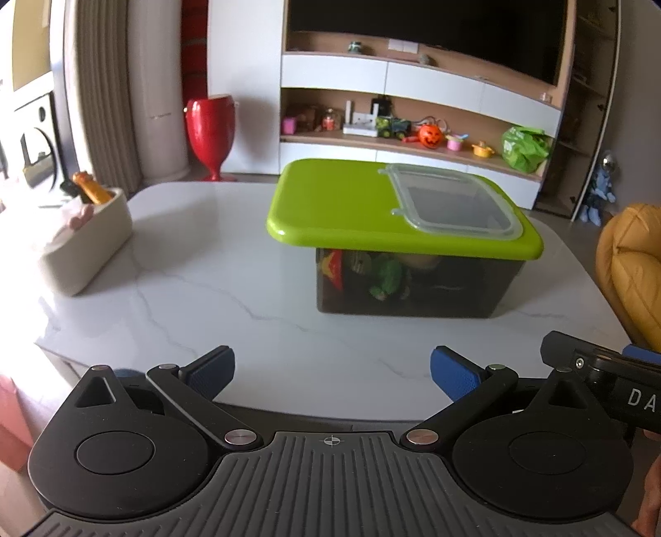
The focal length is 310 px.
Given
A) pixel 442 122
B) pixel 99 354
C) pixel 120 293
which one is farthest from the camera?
pixel 442 122

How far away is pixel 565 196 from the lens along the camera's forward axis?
6.137 feet

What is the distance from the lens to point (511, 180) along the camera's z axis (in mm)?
1769

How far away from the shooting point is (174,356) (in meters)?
0.373

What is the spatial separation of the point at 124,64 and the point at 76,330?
1878 mm

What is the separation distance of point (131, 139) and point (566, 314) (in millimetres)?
2348

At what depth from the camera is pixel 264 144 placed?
5.945ft

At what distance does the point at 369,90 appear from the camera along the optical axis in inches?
61.31

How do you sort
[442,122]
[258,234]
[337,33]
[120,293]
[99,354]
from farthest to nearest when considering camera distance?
1. [442,122]
2. [337,33]
3. [258,234]
4. [120,293]
5. [99,354]

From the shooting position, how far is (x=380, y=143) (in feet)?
5.903

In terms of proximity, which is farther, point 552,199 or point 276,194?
point 552,199

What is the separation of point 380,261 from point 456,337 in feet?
0.586

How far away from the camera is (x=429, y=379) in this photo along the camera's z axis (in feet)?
1.241

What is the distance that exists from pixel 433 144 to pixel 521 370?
5.818ft

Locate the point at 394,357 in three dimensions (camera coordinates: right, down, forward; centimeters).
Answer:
(8.3, 11.6, 40.7)

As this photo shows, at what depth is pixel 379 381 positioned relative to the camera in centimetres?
37.5

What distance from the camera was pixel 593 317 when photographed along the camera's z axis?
0.480m

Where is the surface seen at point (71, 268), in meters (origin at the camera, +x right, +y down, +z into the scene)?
(-0.469, -0.007, 0.404)

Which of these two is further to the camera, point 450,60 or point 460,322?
point 450,60

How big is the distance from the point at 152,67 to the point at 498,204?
2013 millimetres

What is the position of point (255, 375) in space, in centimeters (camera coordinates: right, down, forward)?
(-9.9, 13.0, 36.8)

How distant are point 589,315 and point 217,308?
72.2 centimetres

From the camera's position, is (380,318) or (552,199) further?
(552,199)
